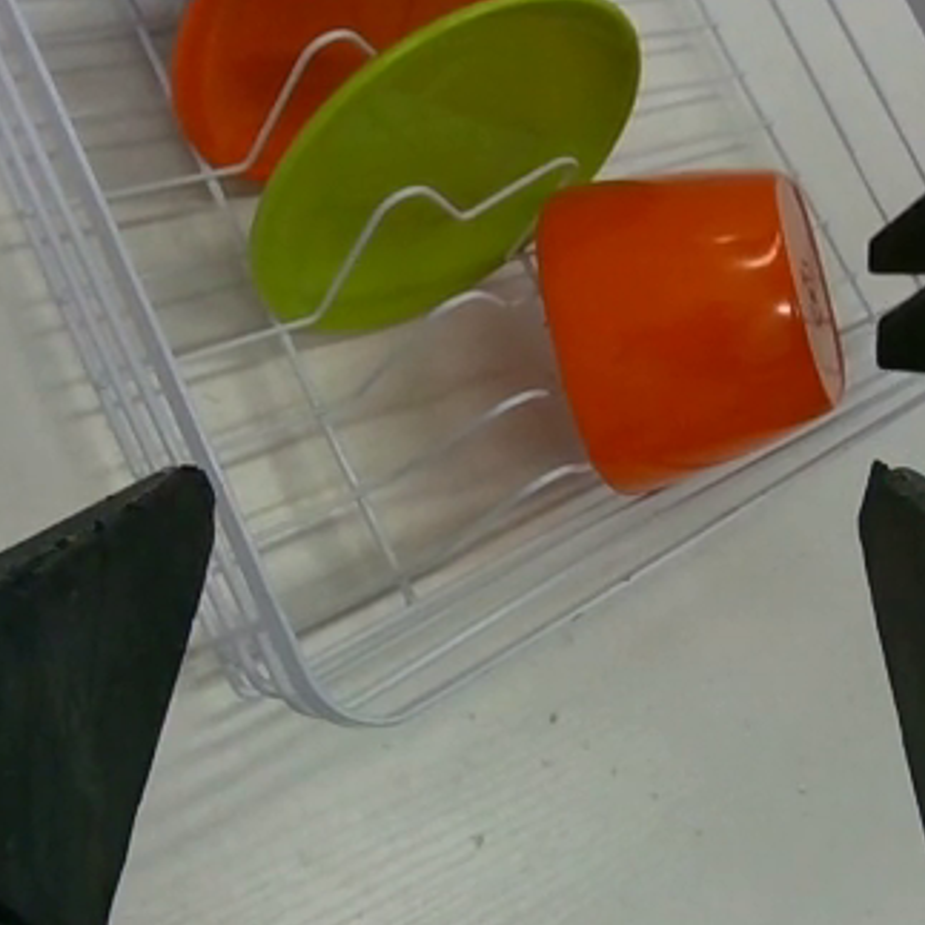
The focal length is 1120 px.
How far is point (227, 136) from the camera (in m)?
0.367
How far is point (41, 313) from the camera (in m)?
0.351
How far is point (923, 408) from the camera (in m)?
0.595
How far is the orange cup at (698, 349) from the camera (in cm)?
35.9
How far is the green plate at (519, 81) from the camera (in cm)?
35.4
